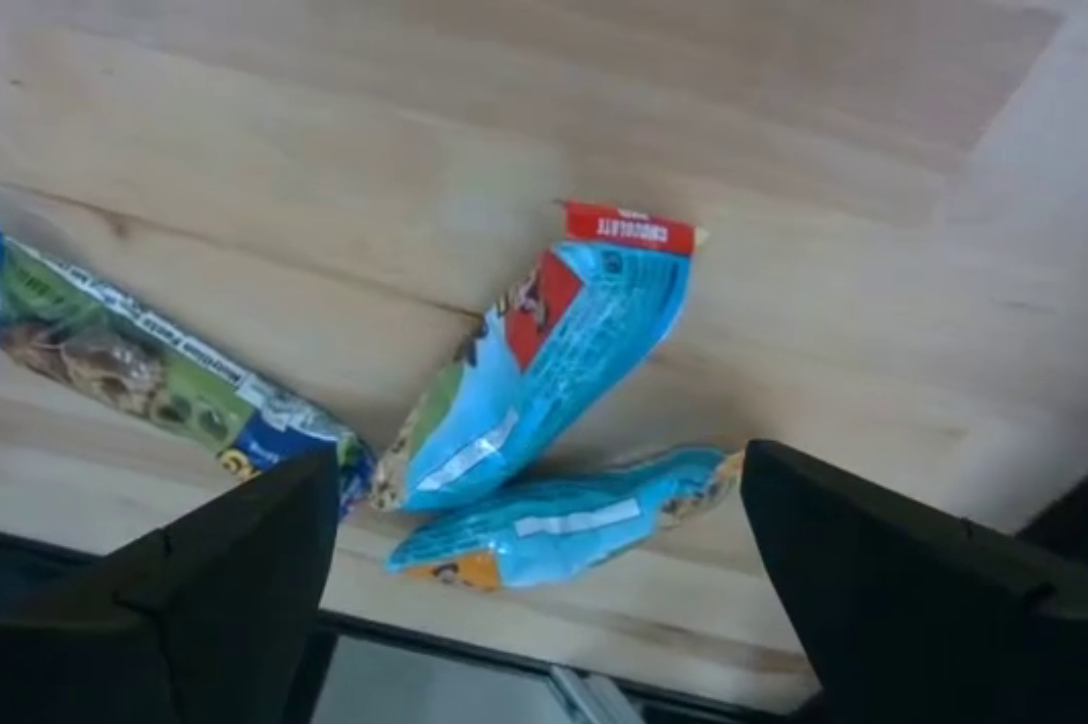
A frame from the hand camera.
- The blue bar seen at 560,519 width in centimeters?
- about 2.9 cm
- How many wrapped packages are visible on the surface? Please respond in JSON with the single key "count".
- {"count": 3}
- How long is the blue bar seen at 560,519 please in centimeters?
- about 10.7 cm
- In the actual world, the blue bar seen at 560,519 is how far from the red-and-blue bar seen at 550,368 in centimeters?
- about 5.8 cm
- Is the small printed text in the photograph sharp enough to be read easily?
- No, the image is rather soft and blurry, so most of the small printed text cannot be read easily.
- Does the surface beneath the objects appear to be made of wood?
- Yes, the surface appears to be made of light-coloured wood.
